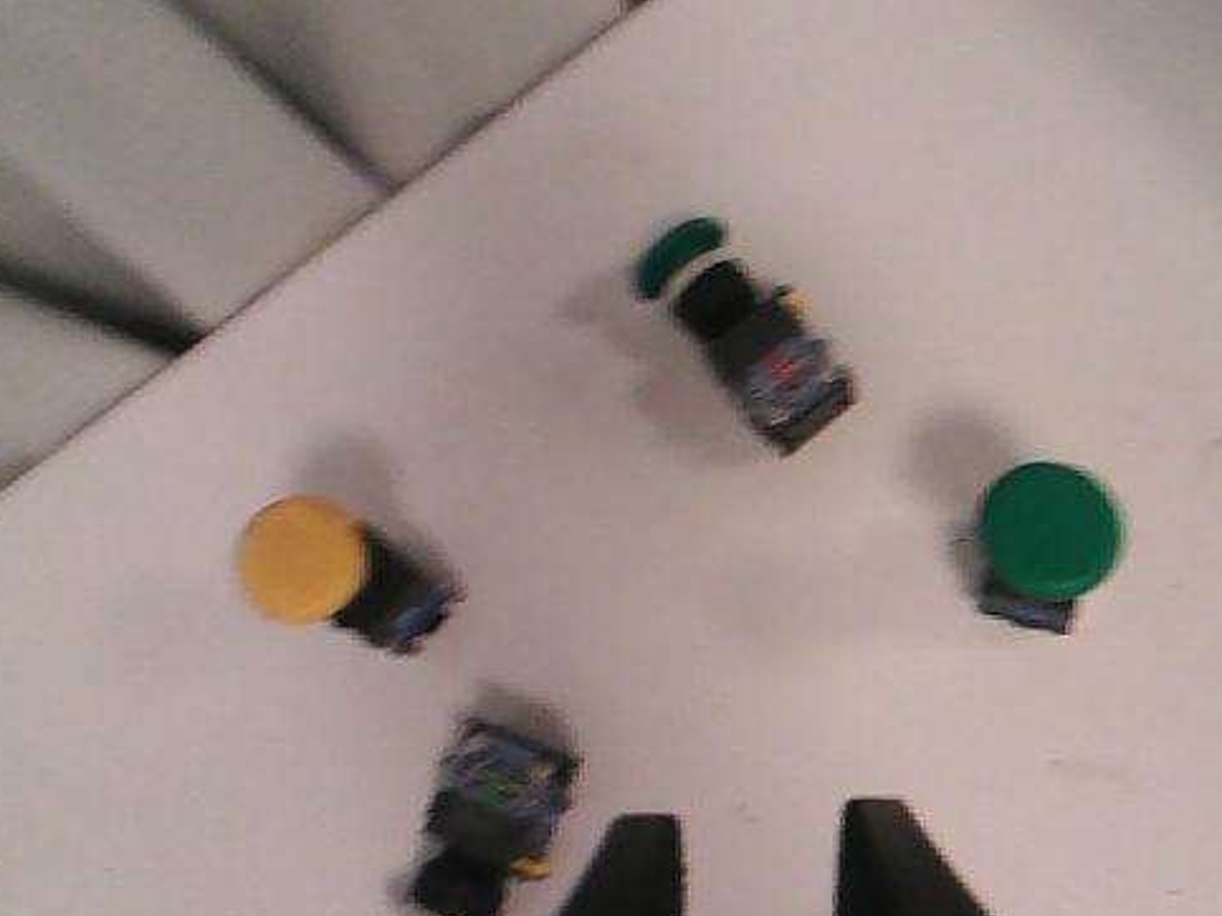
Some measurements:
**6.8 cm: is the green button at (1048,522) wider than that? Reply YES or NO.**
NO

